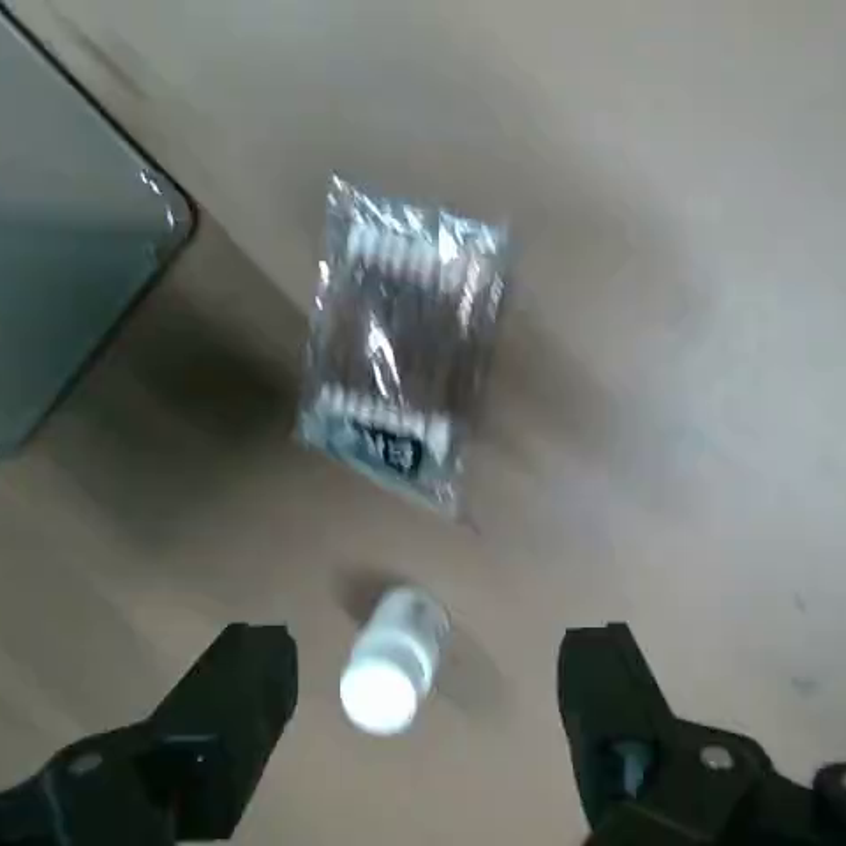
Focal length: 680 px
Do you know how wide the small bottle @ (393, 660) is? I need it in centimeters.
3.3cm
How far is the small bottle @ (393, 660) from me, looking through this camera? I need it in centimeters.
25.1cm
